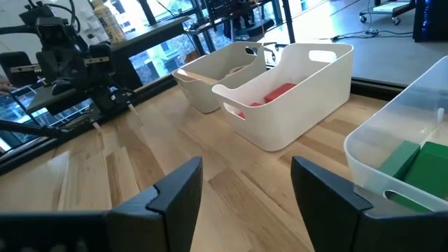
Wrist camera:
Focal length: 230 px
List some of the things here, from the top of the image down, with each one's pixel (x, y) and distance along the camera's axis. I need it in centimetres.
office chair: [256, 30], 361.8 cm
plastic bottle: [115, 33], 102.4 cm
white plastic bin: [231, 65], 63.1 cm
white plastic bin: [322, 73], 30.4 cm
wooden block: [190, 76], 53.7 cm
red block: [285, 87], 44.7 cm
translucent plastic bin: [416, 115], 23.3 cm
green block: [397, 165], 21.5 cm
green block: [428, 171], 20.3 cm

